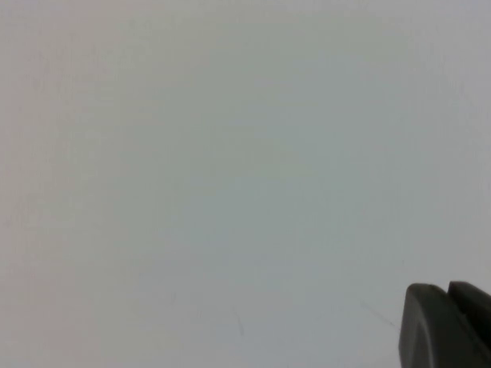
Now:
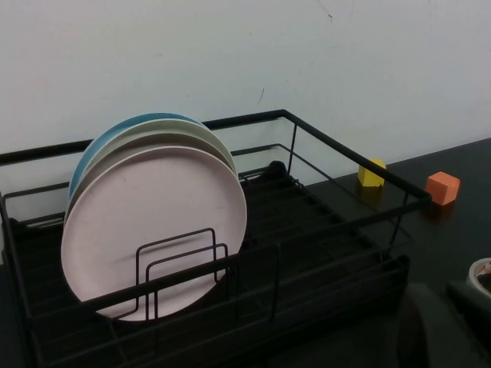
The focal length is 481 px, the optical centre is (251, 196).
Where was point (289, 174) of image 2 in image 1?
out of view
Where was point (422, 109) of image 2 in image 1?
out of view
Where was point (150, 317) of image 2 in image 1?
out of view
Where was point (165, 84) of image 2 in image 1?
out of view
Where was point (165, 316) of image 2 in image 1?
out of view
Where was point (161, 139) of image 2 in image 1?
out of view
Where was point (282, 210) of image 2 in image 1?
out of view
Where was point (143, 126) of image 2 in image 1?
out of view
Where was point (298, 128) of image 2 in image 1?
out of view
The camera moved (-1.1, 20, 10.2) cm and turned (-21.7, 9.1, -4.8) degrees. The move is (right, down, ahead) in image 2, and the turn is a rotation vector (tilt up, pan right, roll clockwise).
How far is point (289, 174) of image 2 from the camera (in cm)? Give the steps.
Match in image 1: out of view, so can't triangulate
Depth ~ 82.1 cm
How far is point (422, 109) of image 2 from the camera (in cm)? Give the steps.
Match in image 1: out of view, so can't triangulate
Depth ~ 91.6 cm
